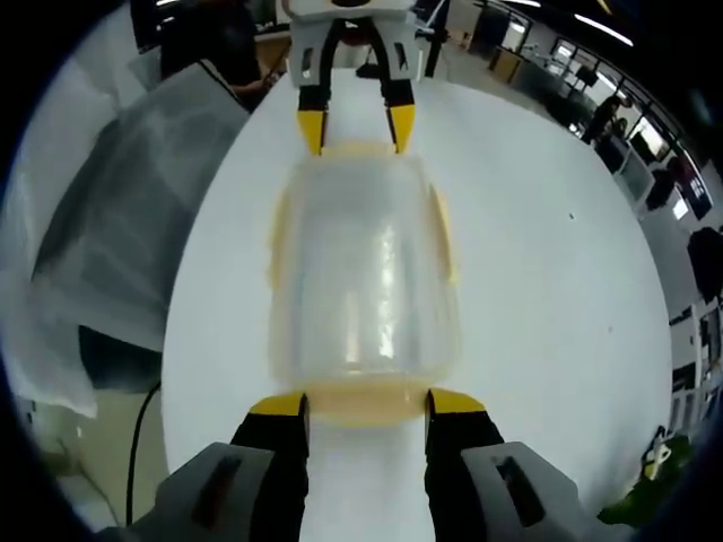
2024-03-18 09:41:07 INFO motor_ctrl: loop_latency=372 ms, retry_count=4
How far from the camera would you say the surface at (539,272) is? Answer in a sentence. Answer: From where the picture was taken, the surface at (539,272) is about 24.5 cm away.
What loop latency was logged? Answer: The logged loop latency was 372 ms.
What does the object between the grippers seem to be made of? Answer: It seems to be made of translucent plastic.
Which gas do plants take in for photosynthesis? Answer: Plants take in carbon dioxide for photosynthesis.
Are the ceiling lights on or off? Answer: The ceiling lights are on.
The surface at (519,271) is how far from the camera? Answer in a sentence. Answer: The estimated depth of the surface at (519,271) from the camera is 24.2 cm.
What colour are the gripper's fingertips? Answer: The fingertips are yellow.
